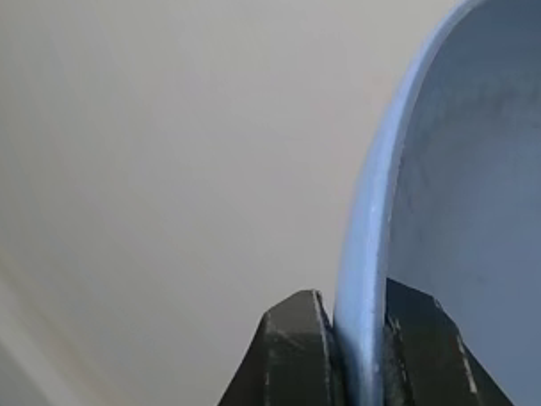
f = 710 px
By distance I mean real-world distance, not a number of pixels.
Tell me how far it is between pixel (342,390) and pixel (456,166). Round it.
distance from pixel (342,390) to pixel (456,166) is roughly 7 centimetres
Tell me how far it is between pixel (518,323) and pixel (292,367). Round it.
distance from pixel (518,323) to pixel (292,367) is roughly 8 centimetres
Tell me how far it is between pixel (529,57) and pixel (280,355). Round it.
distance from pixel (529,57) to pixel (280,355) is roughly 11 centimetres
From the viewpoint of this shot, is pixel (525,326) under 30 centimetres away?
yes
